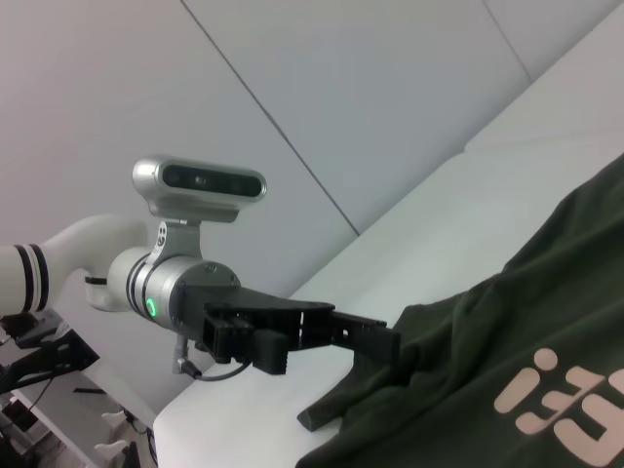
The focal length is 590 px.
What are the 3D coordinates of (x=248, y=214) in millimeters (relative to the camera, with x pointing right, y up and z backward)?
(-107, 36, -907)

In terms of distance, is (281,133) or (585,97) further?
(281,133)

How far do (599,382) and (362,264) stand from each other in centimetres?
45.5

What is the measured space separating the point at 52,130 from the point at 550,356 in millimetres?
725

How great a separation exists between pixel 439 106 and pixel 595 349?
672 millimetres

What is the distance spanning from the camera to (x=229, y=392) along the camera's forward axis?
0.721 metres

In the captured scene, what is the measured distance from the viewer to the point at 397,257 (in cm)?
71.0

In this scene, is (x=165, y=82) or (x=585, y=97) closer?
(x=585, y=97)

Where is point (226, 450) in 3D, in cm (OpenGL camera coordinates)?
(-9.2, -21.7, -60.4)

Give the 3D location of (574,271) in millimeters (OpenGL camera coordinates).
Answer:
(188, -25, -436)

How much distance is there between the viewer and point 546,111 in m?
0.790

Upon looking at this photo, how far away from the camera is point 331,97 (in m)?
0.923

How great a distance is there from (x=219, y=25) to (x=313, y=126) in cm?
20.0

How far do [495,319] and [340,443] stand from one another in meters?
0.144

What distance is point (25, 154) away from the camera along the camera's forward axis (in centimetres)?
82.1

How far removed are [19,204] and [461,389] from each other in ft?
2.243

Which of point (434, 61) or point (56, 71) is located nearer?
point (56, 71)

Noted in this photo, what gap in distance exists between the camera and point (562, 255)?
446 mm

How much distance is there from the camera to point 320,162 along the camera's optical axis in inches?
36.39

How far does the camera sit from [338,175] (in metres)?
0.933

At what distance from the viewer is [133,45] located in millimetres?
851
